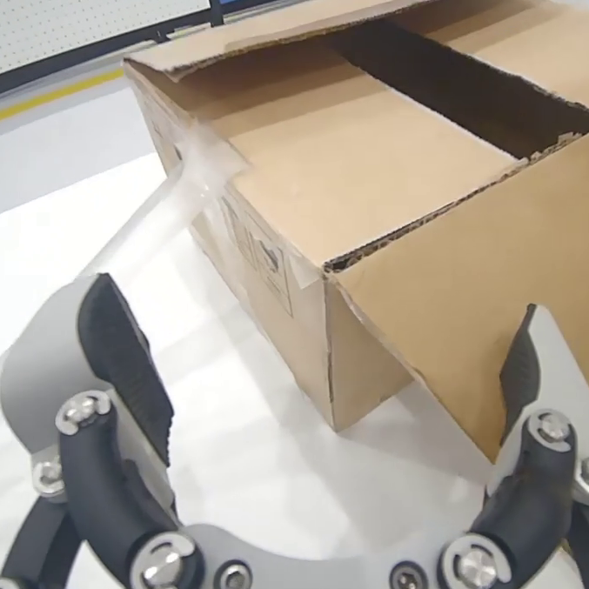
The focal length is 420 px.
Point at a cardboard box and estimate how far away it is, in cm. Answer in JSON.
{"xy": [460, 159], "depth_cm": 19.6}
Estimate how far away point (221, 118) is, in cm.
22.2
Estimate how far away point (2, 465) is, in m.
0.268
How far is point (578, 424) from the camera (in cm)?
8.9
